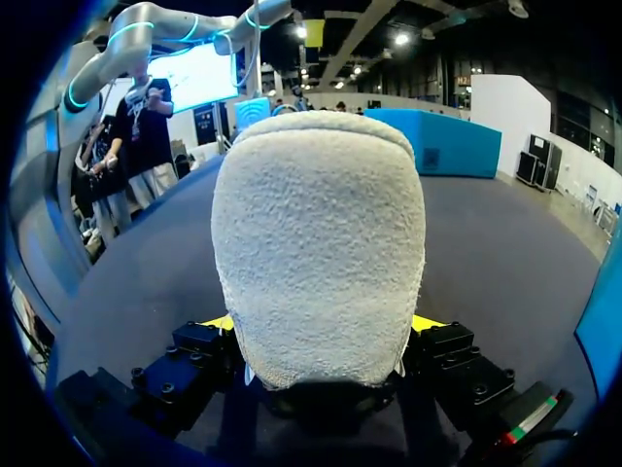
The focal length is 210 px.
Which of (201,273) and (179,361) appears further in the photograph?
(201,273)

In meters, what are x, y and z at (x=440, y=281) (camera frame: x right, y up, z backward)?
(0.101, -0.037, -0.155)

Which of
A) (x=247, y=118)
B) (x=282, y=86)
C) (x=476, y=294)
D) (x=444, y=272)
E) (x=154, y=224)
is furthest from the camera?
(x=282, y=86)

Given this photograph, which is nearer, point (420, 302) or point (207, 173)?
point (420, 302)

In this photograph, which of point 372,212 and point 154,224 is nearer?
point 372,212

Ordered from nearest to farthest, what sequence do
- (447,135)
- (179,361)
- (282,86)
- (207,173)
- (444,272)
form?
(179,361), (444,272), (447,135), (207,173), (282,86)

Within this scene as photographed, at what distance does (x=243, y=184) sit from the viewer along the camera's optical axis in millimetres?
54

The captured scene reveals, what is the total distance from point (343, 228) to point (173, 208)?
0.421m

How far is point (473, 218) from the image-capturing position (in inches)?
9.43

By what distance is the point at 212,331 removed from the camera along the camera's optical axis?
7.2cm

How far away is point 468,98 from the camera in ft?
12.408

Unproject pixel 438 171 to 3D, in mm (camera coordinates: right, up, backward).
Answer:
(256, 151, -390)

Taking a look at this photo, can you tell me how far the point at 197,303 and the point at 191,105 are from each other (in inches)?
77.88

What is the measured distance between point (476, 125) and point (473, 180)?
0.457 feet

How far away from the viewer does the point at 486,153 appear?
0.368 metres

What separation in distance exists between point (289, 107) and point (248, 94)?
8.655ft

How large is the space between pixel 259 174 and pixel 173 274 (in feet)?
0.646

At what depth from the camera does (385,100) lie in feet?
16.850

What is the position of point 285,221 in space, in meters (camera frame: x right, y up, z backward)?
(-0.011, 0.005, -0.054)

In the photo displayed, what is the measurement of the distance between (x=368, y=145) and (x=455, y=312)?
0.142 meters

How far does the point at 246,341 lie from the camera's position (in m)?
0.063

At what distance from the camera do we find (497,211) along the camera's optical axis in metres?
0.257

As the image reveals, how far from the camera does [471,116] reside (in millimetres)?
3899
